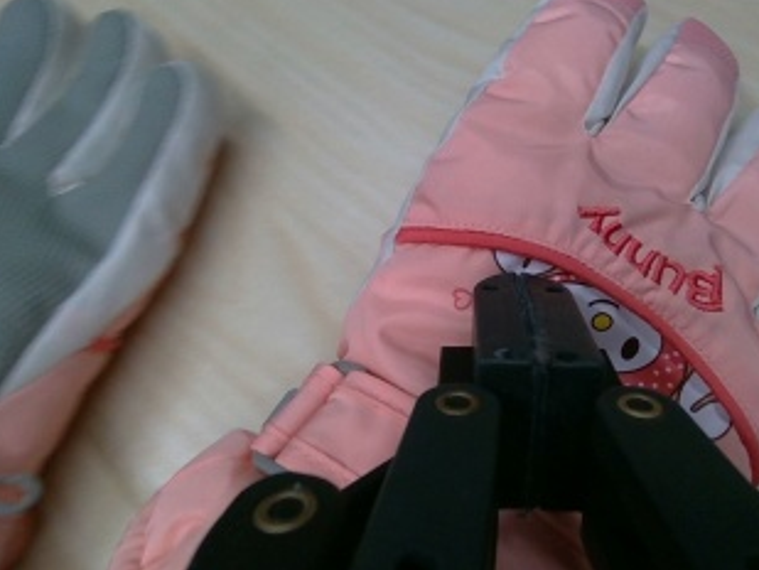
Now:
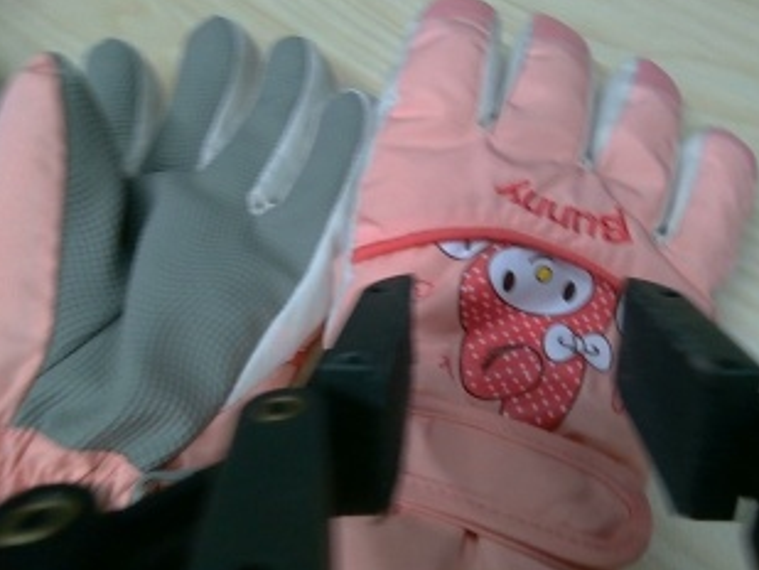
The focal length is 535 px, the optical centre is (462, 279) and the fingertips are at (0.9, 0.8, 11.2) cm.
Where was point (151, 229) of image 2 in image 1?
out of view
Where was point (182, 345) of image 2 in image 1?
out of view
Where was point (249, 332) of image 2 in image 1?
[32, 315]
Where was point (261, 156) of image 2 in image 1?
[73, 133]
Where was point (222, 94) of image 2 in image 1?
[36, 72]
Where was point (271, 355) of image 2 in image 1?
[62, 341]
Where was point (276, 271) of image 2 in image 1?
[73, 252]
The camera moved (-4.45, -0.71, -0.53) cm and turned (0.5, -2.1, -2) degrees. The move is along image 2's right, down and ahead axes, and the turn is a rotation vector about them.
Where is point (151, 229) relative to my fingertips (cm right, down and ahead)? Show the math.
Same point in image 1: out of view, so can't triangulate
Depth by eye ≈ 14.0 cm
Right of the camera = (x - centre x) * depth / focal length = (151 - 462) * 14.0 / 535 = -8.1 cm
Down from the camera = (y - centre y) * depth / focal length = (229 - 279) * 14.0 / 535 = -1.3 cm
Offset = (right, down, depth) - fingertips = (-8.1, -1.3, 14.0) - (0.9, 0.8, 11.2) = (-9.0, -2.1, 2.8) cm
Between the fingers? no
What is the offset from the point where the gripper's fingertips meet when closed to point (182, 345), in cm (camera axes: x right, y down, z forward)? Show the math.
Same point in image 1: out of view, so can't triangulate
Depth by eye ≈ 13.1 cm
Right of the camera = (x - centre x) * depth / focal length = (182 - 462) * 13.1 / 535 = -6.9 cm
Down from the camera = (y - centre y) * depth / focal length = (345 - 279) * 13.1 / 535 = 1.6 cm
Offset = (right, down, depth) - fingertips = (-6.9, 1.6, 13.1) - (0.9, 0.8, 11.2) = (-7.8, 0.8, 1.9) cm
Between the fingers? no
